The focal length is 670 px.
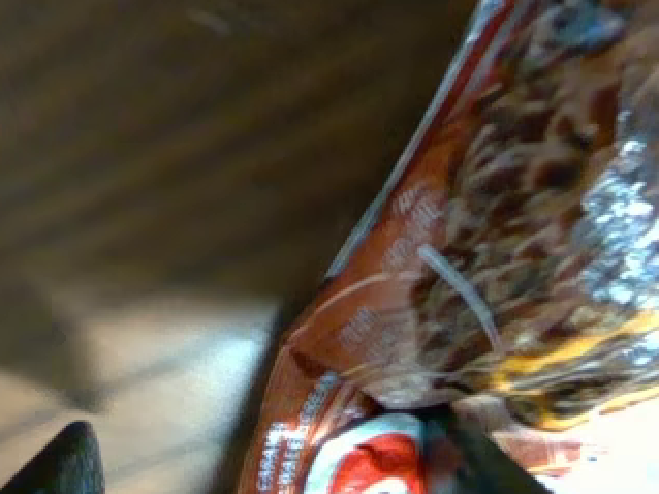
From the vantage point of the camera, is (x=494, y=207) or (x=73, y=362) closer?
(x=494, y=207)

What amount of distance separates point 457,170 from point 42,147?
0.053m

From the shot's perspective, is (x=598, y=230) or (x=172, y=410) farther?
(x=172, y=410)

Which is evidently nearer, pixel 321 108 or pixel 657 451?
pixel 321 108

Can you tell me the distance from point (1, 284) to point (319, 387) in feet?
0.160

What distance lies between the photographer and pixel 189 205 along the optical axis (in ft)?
0.295

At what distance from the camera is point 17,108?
8.3 cm

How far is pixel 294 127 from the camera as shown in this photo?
0.086 metres

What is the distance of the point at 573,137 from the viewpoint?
6.8 cm

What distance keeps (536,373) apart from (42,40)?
0.233ft

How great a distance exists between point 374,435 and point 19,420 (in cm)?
5.8

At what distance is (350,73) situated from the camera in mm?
84

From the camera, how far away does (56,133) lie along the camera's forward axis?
0.084 metres

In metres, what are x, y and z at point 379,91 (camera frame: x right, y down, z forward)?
(0.006, -0.020, 0.085)

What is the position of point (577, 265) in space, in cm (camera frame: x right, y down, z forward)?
(2.4, 0.2, 7.1)

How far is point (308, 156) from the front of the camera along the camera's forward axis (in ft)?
0.289

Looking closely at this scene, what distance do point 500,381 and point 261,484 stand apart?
0.117 ft

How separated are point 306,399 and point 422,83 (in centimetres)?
4.3

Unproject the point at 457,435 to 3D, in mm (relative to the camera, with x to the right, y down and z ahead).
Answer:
(16, 24, 87)

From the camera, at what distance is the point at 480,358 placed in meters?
0.079

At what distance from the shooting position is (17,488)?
6.7cm
